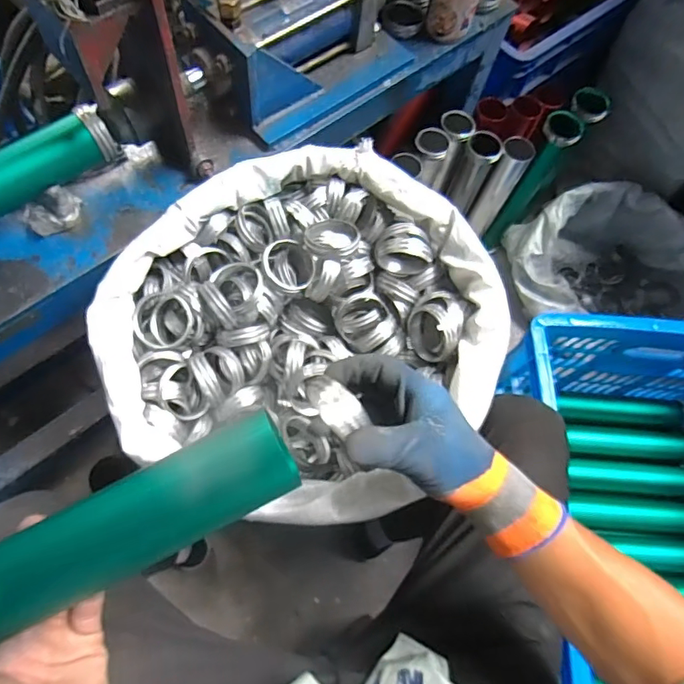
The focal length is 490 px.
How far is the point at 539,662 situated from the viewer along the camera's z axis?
0.449 m

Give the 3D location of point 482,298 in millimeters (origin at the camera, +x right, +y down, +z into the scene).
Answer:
(137, -43, 487)

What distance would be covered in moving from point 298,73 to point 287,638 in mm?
845

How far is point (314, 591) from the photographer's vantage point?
858 mm

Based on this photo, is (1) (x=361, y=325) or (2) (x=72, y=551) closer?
(2) (x=72, y=551)

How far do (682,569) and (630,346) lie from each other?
0.409 meters

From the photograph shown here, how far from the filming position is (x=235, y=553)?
0.867 metres

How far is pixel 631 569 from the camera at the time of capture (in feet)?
1.118

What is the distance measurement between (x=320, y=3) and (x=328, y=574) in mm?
870

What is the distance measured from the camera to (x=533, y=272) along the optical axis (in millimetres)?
1047

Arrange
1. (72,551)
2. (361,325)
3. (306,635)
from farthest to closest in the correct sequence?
(306,635)
(361,325)
(72,551)

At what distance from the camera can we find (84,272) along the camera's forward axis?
0.500 metres

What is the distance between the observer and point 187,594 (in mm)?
816

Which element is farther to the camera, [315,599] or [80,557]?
[315,599]

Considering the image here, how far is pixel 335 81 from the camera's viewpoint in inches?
24.72

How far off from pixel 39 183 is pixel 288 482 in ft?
1.410

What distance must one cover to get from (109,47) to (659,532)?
1.030 metres

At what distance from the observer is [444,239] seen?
0.521 m

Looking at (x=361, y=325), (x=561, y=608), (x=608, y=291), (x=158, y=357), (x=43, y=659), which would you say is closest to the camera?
(x=43, y=659)

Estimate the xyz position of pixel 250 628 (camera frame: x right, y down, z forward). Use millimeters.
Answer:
(-154, 478, 802)

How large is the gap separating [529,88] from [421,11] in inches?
14.11

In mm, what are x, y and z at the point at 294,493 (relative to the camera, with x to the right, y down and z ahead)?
(-43, 136, 433)

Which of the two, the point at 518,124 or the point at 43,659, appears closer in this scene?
the point at 43,659
